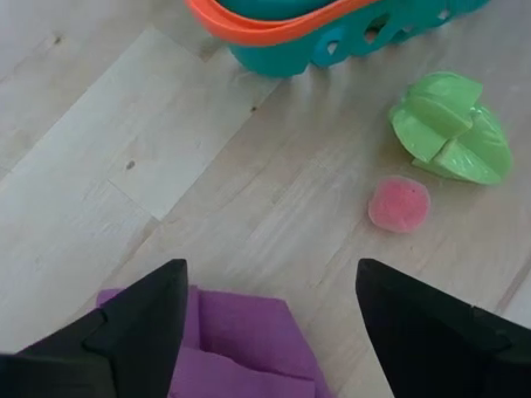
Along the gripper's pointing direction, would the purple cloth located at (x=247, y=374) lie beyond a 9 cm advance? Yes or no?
No.
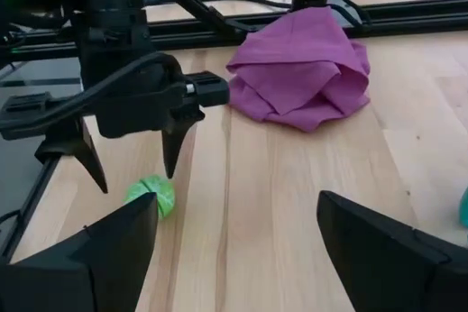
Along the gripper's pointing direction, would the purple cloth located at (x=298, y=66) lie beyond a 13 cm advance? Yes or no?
Yes.
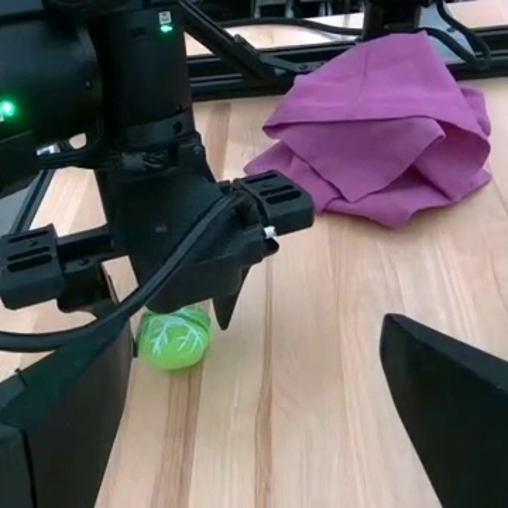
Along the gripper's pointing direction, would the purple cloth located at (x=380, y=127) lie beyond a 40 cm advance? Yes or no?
No.
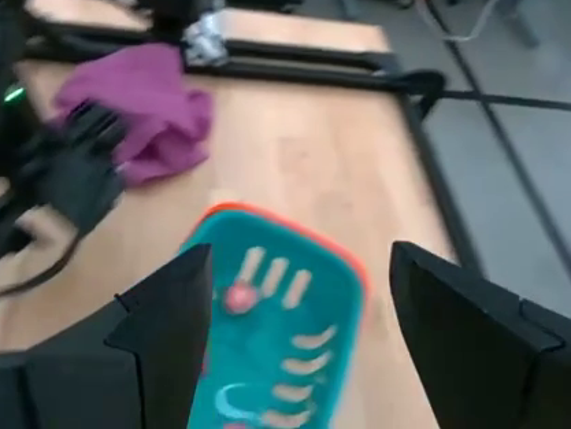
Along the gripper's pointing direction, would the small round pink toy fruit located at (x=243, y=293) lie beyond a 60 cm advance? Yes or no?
No.
